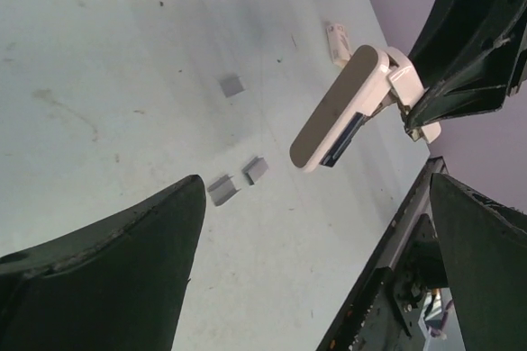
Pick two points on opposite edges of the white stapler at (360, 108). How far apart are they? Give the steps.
Actual span ≈ 10.5 cm
Edge pixels: (310, 171), (403, 55)
Apparent span = √((403 − 310)² + (171 − 55)²) = 149 px
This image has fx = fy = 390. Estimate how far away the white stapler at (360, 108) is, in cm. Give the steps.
Distance from the camera = focal length × actual span / apparent span = 390 × 10.5 / 149 = 27.5 cm
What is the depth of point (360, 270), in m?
0.437
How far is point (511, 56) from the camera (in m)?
0.278
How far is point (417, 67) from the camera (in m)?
0.310
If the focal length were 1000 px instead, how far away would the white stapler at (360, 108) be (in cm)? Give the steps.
Distance from the camera = focal length × actual span / apparent span = 1000 × 10.5 / 149 = 70.5 cm
